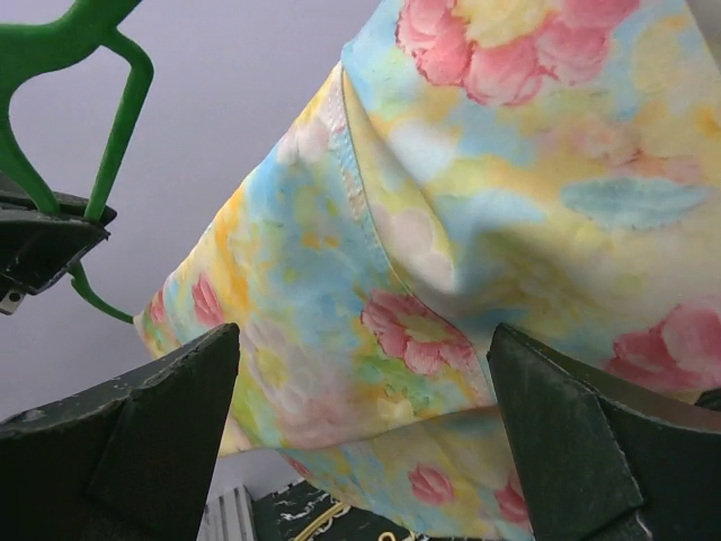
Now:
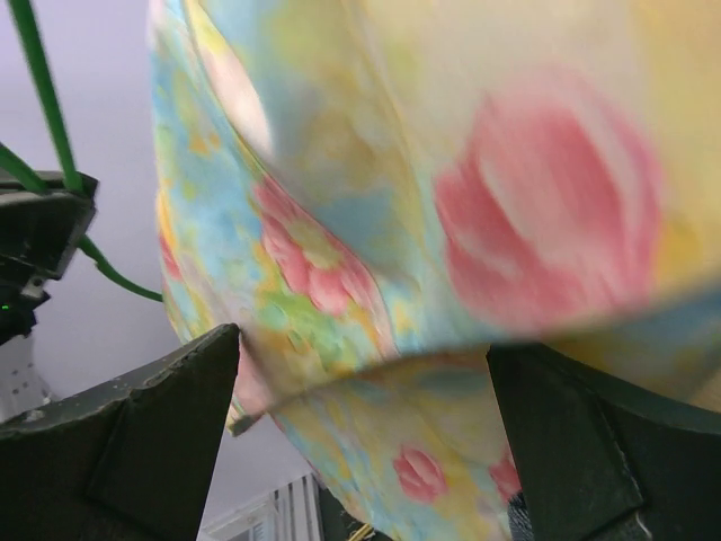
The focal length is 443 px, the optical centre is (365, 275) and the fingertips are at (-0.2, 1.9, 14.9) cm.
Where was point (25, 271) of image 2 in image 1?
[6, 284]
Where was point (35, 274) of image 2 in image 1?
[13, 288]
